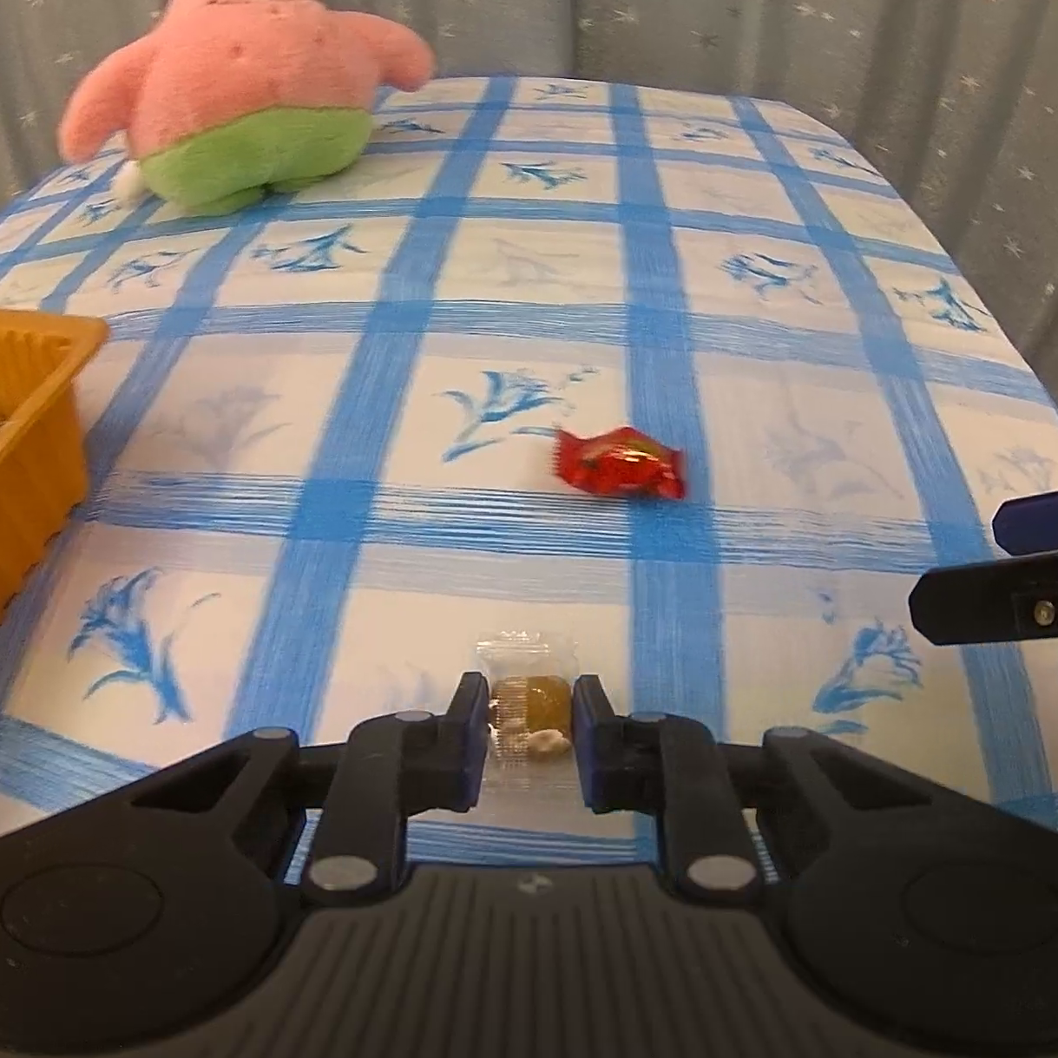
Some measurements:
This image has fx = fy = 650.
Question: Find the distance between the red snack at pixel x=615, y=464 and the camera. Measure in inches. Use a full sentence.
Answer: In camera coordinates, the red snack at pixel x=615, y=464 has a depth of 8.2 in.

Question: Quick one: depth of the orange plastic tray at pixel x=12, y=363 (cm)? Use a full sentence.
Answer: The distance between the lens and the orange plastic tray at pixel x=12, y=363 is 20.3 cm.

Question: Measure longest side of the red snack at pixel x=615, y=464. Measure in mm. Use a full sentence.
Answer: The true length of the red snack at pixel x=615, y=464, not its pixel size, is 43 mm.

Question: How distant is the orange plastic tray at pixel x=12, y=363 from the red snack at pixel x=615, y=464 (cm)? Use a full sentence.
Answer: Going straight from the red snack at pixel x=615, y=464 to the orange plastic tray at pixel x=12, y=363 covers 25.4 cm.

